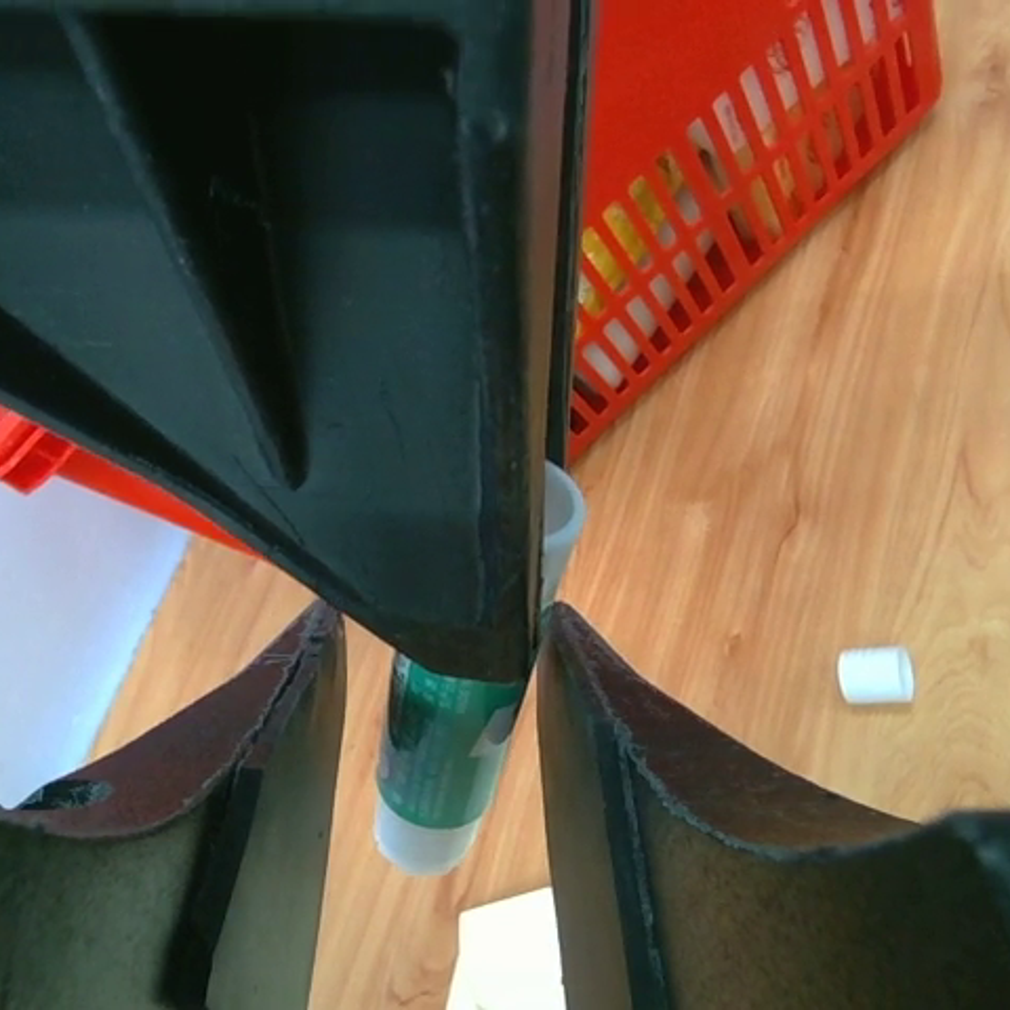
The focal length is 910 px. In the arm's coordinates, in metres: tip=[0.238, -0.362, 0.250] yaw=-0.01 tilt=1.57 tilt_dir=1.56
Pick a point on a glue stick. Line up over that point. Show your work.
Glue stick: at (453, 716)
Where the gripper would land: (892, 931)
Gap right in the image: about 0.011 m, after correcting for the viewing angle (in raw pixels, the point is left of the landing spot)
Gap up in the image: about -0.025 m, after correcting for the viewing angle (in raw pixels, the point is above the landing spot)
Image right, in the arm's axes = (cos(yaw), sin(yaw)) = (cos(-0.01), sin(-0.01)) = (1.000, -0.010)
Image up, in the arm's axes = (-sin(yaw), cos(yaw)) = (0.010, 1.000)
Move = gap right * image right + gap up * image up = 0.011 * (1.000, -0.010) + (-0.025) * (0.010, 1.000) = (0.011, -0.025) m
Goal = tip + move = (0.238, -0.362) + (0.011, -0.025) = (0.249, -0.387) m
Length of the move = sqrt(0.011^2 + (-0.025)^2) = 0.027 m
Lined up to begin with (within 0.02 m)? 0.027 >= 0.02, so no
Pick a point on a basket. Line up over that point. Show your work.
Basket: at (756, 99)
Where the gripper would land: (892, 931)
Gap right in the image: about 0.067 m, after correcting for the viewing angle (in raw pixels, the point is left of the landing spot)
Gap up in the image: about 0.303 m
Image right, in the arm's axes = (cos(yaw), sin(yaw)) = (cos(-0.01), sin(-0.01)) = (1.000, -0.010)
Image up, in the arm's axes = (-sin(yaw), cos(yaw)) = (0.010, 1.000)
Move = gap right * image right + gap up * image up = 0.067 * (1.000, -0.010) + 0.303 * (0.010, 1.000) = (0.070, 0.302) m
Goal = tip + move = (0.238, -0.362) + (0.070, 0.302) = (0.308, -0.060) m
Length of the move = sqrt(0.070^2 + 0.302^2) = 0.310 m
Lined up to begin with (within 0.02 m)? 0.310 >= 0.02, so no
